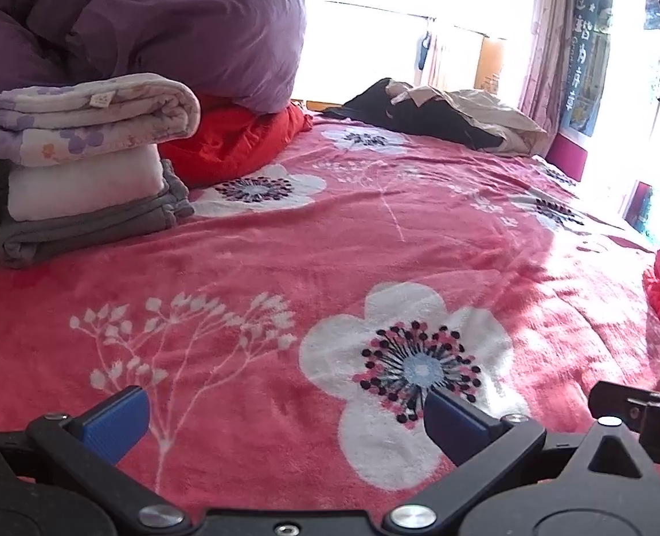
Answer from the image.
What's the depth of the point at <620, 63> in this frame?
157.3 cm
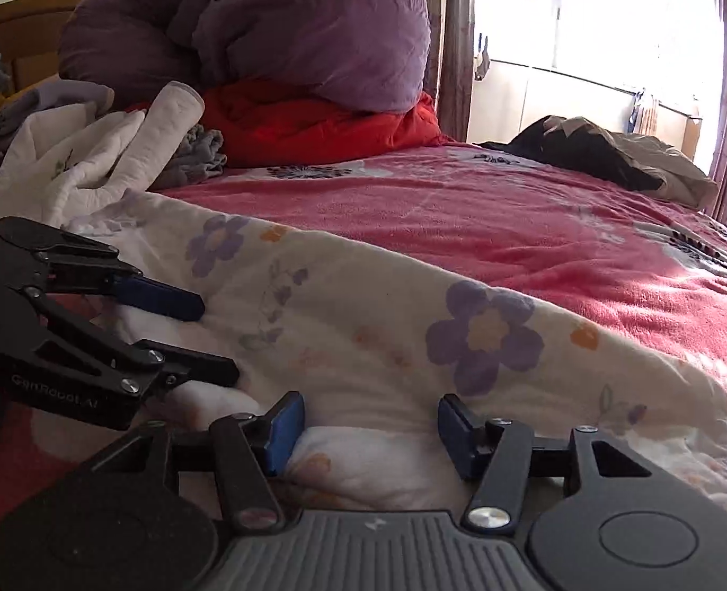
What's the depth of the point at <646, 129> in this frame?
239.1 cm
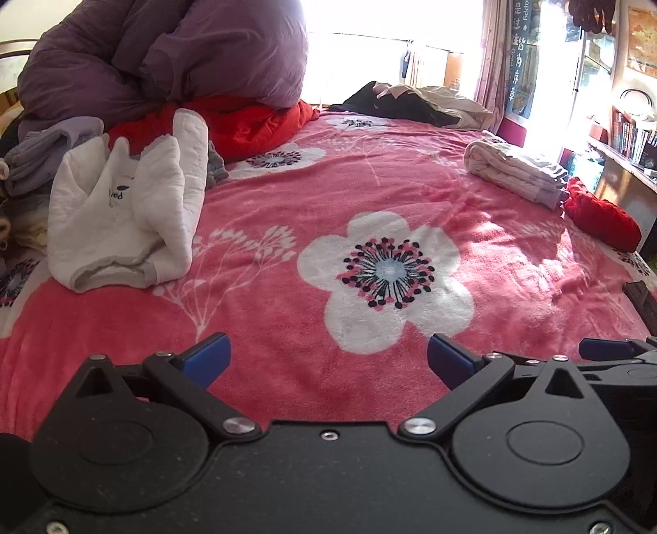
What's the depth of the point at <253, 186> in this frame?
50.7 cm
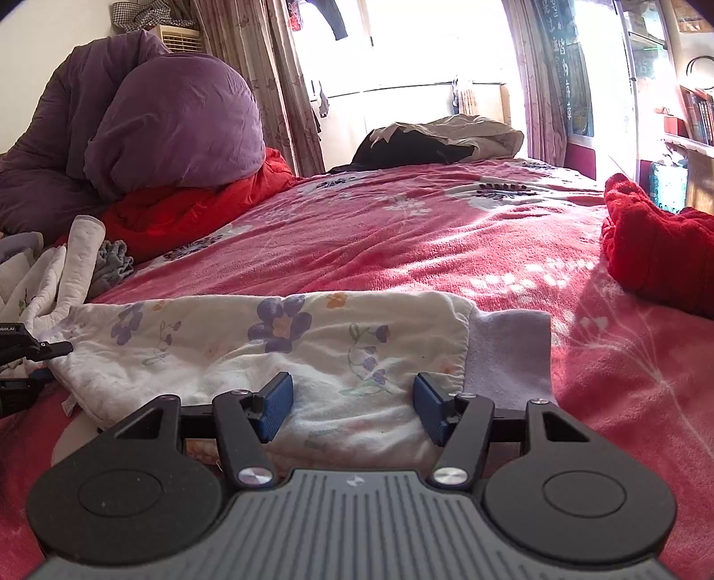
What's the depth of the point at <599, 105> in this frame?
117.6 cm
